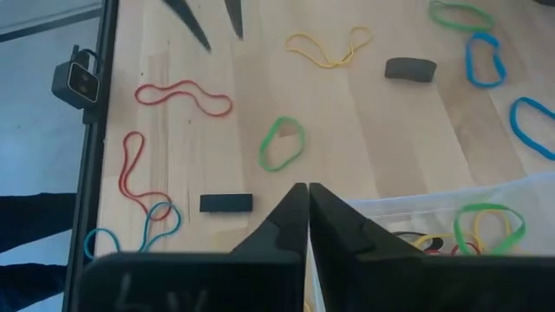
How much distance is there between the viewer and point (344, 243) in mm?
63

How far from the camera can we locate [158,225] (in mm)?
321

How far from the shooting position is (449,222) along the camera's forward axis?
0.27 metres

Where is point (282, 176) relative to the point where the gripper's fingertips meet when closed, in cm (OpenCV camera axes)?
(-0.6, 0.5, 20.7)

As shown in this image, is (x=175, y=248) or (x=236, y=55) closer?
(x=175, y=248)

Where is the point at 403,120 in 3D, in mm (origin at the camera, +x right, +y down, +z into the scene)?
(140, -39, 314)

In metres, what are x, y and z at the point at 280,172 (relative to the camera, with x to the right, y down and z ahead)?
(0.003, 0.020, 0.318)

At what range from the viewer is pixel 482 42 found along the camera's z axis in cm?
33.0

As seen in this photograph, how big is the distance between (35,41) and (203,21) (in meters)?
1.92

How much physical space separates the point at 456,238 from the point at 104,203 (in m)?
0.39

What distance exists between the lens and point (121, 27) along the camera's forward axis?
17.60 inches

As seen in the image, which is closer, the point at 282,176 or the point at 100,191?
the point at 282,176

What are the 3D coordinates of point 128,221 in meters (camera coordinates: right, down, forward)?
(-0.174, 0.078, 0.329)

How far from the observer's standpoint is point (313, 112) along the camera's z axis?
1.105 feet

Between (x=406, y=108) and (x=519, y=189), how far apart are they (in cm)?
13.2

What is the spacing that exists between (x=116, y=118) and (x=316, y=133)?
0.27m

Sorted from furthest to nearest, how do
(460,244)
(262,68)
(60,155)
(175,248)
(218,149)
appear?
(60,155) > (262,68) > (218,149) > (175,248) > (460,244)

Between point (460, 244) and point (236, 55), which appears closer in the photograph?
point (460, 244)

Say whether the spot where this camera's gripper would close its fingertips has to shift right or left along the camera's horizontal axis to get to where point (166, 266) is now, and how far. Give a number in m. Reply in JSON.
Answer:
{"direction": "left", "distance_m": 0.024}

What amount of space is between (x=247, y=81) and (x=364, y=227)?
0.33m

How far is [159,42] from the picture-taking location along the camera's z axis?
421mm

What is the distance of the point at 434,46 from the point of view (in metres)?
0.34

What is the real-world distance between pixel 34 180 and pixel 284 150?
5.145 feet

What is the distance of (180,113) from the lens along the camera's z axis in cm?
36.9

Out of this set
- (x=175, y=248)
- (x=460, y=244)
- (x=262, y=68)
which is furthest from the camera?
(x=262, y=68)

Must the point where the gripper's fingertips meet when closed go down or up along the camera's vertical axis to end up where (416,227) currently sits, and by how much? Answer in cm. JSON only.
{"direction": "down", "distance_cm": 5.2}

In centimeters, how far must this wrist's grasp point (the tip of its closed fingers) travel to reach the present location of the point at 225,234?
21.7
